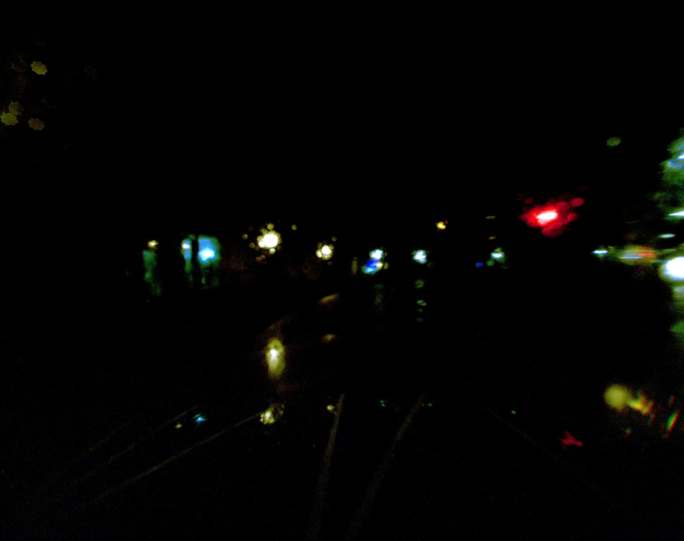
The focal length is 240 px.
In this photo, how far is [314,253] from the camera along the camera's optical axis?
86.2ft

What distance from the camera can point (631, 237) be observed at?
45.5 meters

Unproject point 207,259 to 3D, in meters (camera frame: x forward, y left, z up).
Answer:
(14.07, 7.95, 0.83)

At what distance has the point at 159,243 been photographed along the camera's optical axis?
1043 cm

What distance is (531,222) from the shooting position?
222 inches

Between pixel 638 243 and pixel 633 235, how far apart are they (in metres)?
2.13

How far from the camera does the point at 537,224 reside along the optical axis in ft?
18.5

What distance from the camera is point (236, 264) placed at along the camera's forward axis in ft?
53.2

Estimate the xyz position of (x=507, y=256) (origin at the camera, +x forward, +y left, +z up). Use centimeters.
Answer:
(4319, -2947, 303)

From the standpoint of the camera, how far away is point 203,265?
1301 centimetres

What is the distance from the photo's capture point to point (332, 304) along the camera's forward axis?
12436 mm

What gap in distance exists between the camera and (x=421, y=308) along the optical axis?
10.2 meters

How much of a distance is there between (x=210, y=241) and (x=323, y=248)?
1434 centimetres

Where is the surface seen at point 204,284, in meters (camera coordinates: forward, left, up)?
(13.91, 8.03, -0.64)

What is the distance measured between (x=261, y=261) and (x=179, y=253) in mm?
7144
